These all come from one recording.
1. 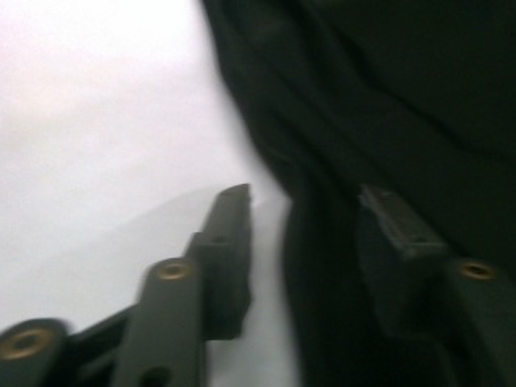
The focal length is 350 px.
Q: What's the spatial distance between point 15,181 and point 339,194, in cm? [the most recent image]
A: About 10.2 cm
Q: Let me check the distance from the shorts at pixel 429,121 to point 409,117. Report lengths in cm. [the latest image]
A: About 0.9 cm
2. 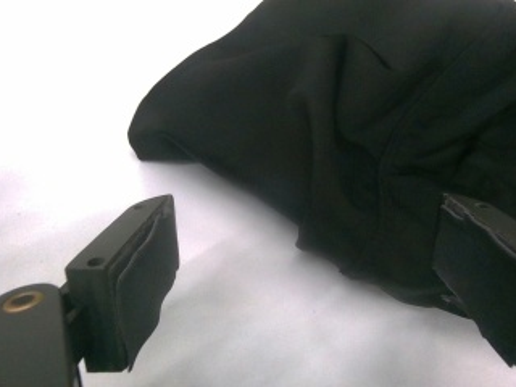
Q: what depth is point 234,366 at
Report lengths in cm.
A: About 11.2 cm
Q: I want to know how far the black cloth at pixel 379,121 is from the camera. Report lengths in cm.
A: About 16.1 cm
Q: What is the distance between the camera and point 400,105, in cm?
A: About 16.4 cm
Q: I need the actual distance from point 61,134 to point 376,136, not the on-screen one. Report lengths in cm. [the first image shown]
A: About 10.9 cm
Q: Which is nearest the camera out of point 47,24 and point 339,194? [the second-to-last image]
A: Point 339,194
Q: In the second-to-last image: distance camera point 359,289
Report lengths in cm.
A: About 9.1 cm
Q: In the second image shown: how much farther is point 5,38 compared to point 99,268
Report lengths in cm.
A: About 11.0 cm
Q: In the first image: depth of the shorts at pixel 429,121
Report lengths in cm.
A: About 13.4 cm
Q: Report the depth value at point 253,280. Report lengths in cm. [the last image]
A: About 12.6 cm
